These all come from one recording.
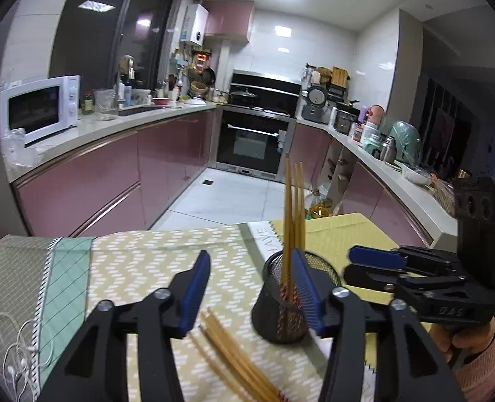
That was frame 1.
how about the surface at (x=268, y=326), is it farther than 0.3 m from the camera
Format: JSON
{"estimate": false}
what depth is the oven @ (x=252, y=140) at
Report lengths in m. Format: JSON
{"estimate_m": 2.27}
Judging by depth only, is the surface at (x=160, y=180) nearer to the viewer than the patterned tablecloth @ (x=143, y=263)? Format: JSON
{"estimate": false}
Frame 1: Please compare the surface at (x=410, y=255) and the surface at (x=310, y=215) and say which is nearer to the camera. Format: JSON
{"estimate": "surface at (x=410, y=255)"}
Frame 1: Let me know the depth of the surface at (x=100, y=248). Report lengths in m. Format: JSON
{"estimate_m": 0.27}
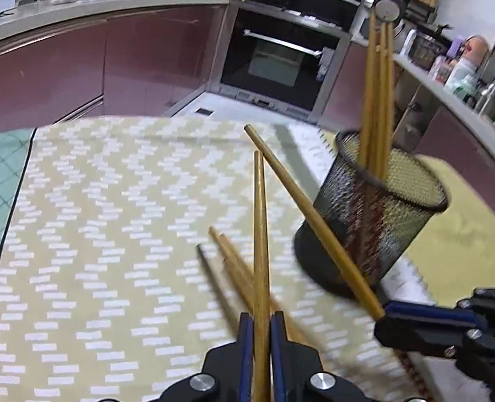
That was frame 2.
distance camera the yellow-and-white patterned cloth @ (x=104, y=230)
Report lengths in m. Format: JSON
{"estimate_m": 0.21}
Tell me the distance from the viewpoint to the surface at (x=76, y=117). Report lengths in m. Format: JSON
{"estimate_m": 0.93}
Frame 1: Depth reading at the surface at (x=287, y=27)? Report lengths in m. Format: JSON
{"estimate_m": 1.95}
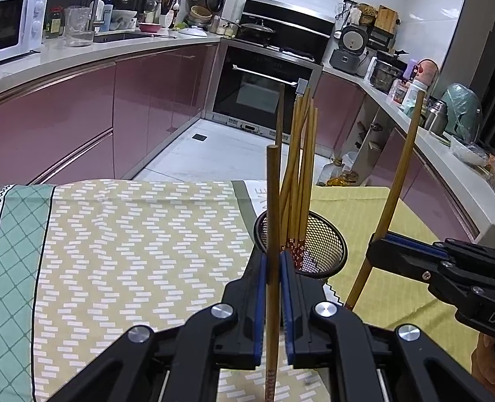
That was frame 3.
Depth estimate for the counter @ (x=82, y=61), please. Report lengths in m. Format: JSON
{"estimate_m": 0.71}
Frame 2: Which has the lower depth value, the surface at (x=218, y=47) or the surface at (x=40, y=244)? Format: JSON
{"estimate": "surface at (x=40, y=244)"}
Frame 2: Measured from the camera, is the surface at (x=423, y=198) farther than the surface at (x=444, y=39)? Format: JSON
{"estimate": false}
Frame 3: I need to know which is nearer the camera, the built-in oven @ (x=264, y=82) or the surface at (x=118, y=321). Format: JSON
{"estimate": "surface at (x=118, y=321)"}
